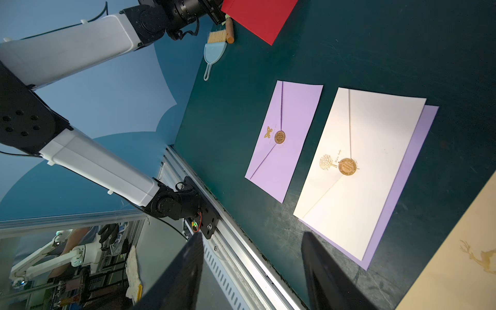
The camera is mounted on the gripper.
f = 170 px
Suppose a caption reads 'the round gold seal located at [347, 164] appears on the right side of the red envelope located at [262, 16]'. Is the caption correct? Format: JSON Answer: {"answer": "yes"}
Seen from the camera, which direction should I sweep my arm to get from the round gold seal over to the red envelope located at [262, 16]: left or right? Format: JSON Answer: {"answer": "left"}
If y coordinates were measured upward from the bottom edge of the photo, which of the cream envelope located at [371, 124] or the red envelope located at [262, 16] would have the smaller y? Format: JSON Answer: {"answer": "the cream envelope"}
If you walked around to the far side and faced the camera, would the cream envelope located at [371, 124] be on your left or right relative to the lilac envelope located at [295, 97]? Format: JSON Answer: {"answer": "left"}
